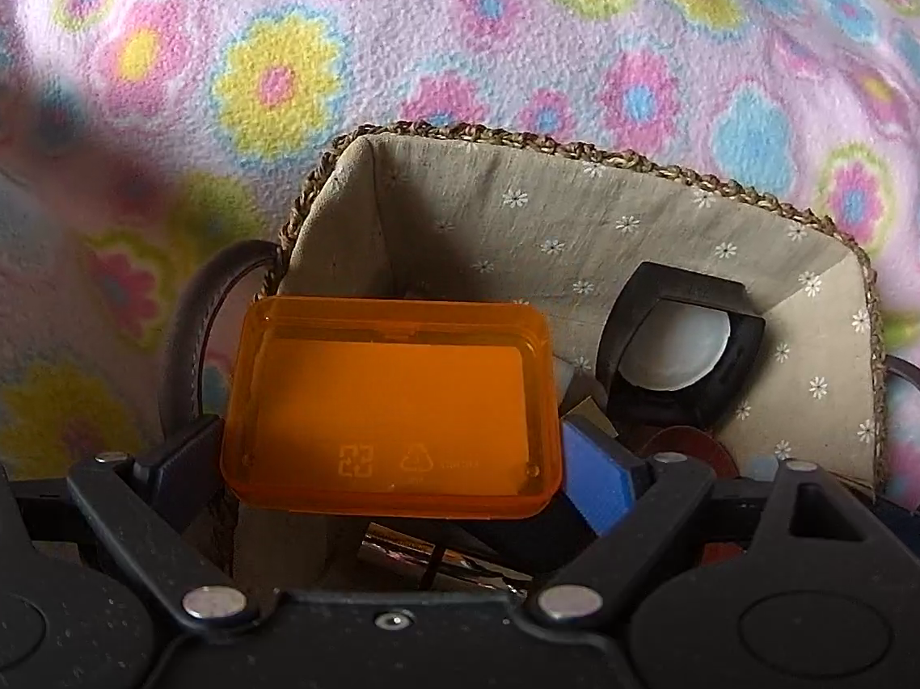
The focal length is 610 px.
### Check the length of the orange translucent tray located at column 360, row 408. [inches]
3.0 inches

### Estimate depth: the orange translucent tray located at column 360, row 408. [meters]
0.141 meters

